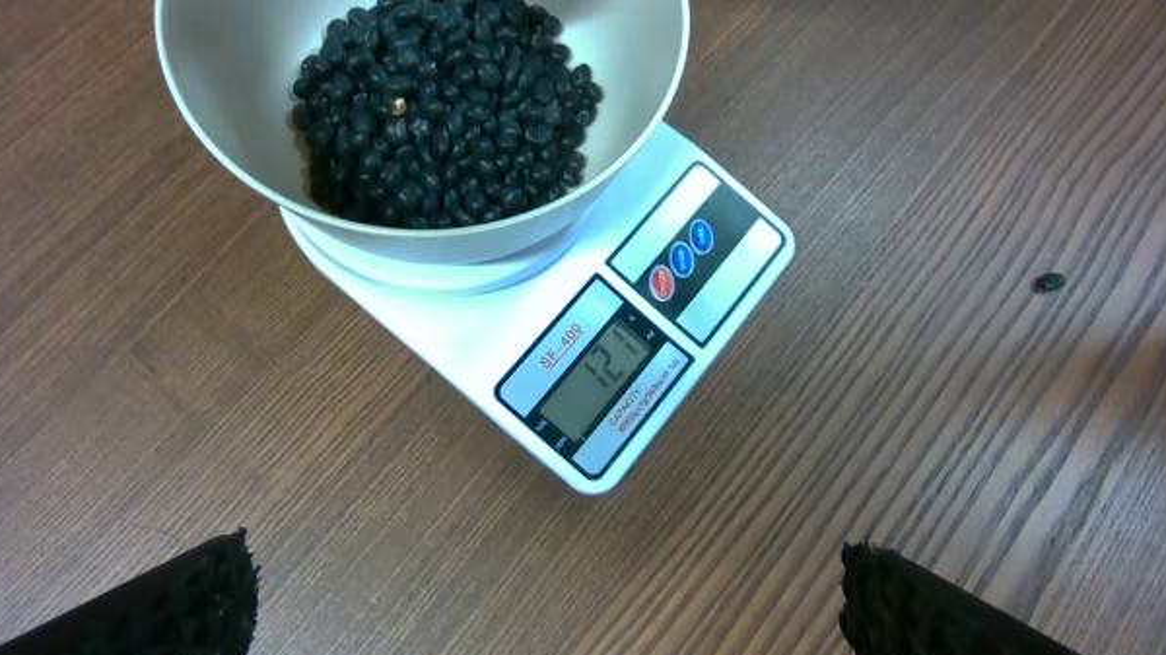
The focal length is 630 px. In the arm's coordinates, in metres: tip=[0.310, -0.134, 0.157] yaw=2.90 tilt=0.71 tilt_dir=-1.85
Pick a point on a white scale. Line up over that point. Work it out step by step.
White scale: at (576, 331)
Where the gripper would land: (543, 537)
Offset right in the image ≈ 0.010 m
Offset up in the image ≈ 0.083 m
Image right, in the arm's axes = (cos(yaw), sin(yaw)) = (cos(2.90), sin(2.90)) = (-0.971, 0.239)
Image up, in the arm's axes = (-sin(yaw), cos(yaw)) = (-0.239, -0.971)
Move = offset right * image right + offset up * image up = 0.010 * (-0.971, 0.239) + 0.083 * (-0.239, -0.971) = (-0.030, -0.078) m
Goal = tip + move = (0.310, -0.134) + (-0.030, -0.078) = (0.280, -0.212) m
Distance to move = sqrt((-0.030)^2 + (-0.078)^2) = 0.084 m
Lined up to begin with (within 0.02 m)? 0.084 >= 0.02, so no
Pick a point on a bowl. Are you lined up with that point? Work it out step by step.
Bowl: at (236, 45)
Where the gripper would land: (543, 537)
Offset right in the image ≈ -0.115 m
Offset up in the image ≈ 0.168 m
Image right, in the arm's axes = (cos(yaw), sin(yaw)) = (cos(2.90), sin(2.90)) = (-0.971, 0.239)
Image up, in the arm's axes = (-sin(yaw), cos(yaw)) = (-0.239, -0.971)
Move = offset right * image right + offset up * image up = -0.115 * (-0.971, 0.239) + 0.168 * (-0.239, -0.971) = (0.072, -0.191) m
Goal = tip + move = (0.310, -0.134) + (0.072, -0.191) = (0.382, -0.325) m
Distance to move = sqrt(0.072^2 + (-0.191)^2) = 0.204 m
Lined up (within 0.02 m)? 0.204 >= 0.02, so no
